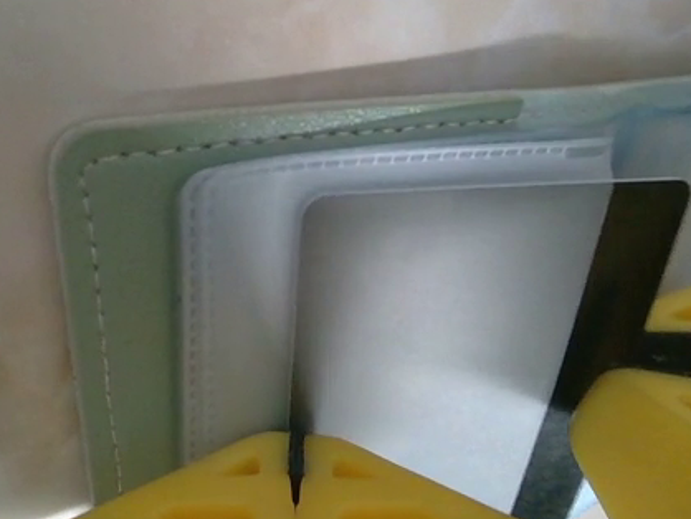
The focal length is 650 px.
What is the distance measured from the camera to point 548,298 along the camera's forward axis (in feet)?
0.32

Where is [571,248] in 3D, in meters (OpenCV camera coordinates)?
(0.031, -0.002, 0.093)

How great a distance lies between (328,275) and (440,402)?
3.3cm

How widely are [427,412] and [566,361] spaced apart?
0.02m

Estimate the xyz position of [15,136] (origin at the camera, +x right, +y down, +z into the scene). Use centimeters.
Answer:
(-3.2, -1.2, 5.9)

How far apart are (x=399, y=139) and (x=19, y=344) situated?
50 millimetres

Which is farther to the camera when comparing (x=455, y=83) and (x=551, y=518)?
(x=551, y=518)

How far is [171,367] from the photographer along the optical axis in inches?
3.16

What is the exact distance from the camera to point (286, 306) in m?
0.08

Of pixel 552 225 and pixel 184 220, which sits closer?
pixel 184 220

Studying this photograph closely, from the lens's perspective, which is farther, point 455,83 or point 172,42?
point 455,83

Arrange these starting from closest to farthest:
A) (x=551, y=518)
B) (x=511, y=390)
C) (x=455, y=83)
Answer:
(x=455, y=83), (x=511, y=390), (x=551, y=518)

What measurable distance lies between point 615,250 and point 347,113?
0.144 ft

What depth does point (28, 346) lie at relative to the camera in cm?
7.1

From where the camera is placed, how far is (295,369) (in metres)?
0.09

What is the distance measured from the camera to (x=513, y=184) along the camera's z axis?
8.7cm

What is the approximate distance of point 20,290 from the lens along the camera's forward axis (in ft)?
0.22

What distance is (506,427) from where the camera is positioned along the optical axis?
4.40 inches

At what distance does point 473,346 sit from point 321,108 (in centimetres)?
4.4

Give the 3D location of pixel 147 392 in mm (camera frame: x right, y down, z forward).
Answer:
(-25, 17, 81)

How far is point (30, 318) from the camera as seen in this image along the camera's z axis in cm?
7.0

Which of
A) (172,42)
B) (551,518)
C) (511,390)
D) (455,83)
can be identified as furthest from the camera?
(551,518)
